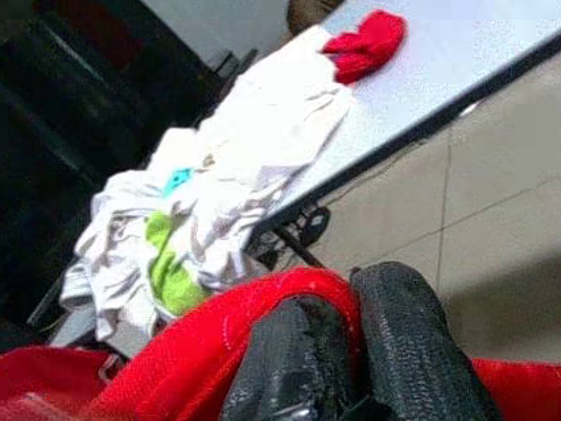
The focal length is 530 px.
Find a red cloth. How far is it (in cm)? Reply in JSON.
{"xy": [363, 50], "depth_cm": 66.7}
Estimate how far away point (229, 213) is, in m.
0.587
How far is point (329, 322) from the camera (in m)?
0.073
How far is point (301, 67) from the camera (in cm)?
69.9
